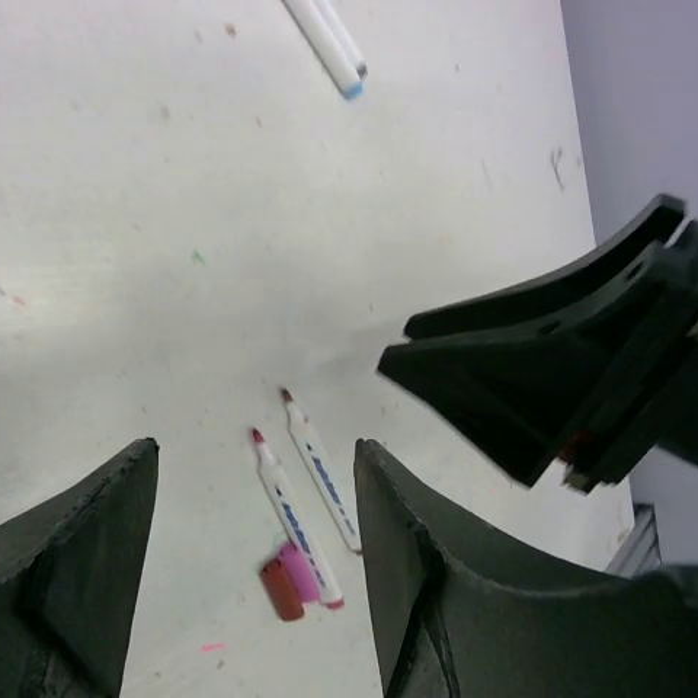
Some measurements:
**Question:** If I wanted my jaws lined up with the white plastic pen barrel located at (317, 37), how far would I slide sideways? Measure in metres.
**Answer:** right 0.023

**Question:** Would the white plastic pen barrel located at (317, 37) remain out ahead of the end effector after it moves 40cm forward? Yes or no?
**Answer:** No.

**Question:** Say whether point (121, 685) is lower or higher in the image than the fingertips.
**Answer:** Lower.

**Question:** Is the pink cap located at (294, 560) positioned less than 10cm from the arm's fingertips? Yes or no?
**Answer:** No.

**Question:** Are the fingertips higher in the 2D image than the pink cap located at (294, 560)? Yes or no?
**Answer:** Yes.

